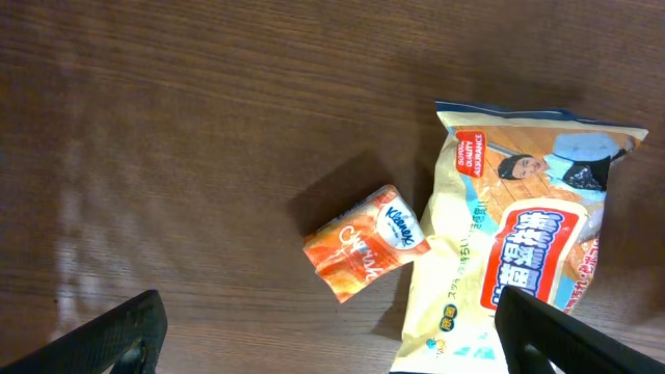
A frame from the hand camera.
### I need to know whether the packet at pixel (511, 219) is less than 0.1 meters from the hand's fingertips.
No

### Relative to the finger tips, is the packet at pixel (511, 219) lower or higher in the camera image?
Higher

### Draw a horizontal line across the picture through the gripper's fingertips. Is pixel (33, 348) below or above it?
Below

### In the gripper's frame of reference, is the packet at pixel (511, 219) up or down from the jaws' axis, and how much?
0.044 meters down

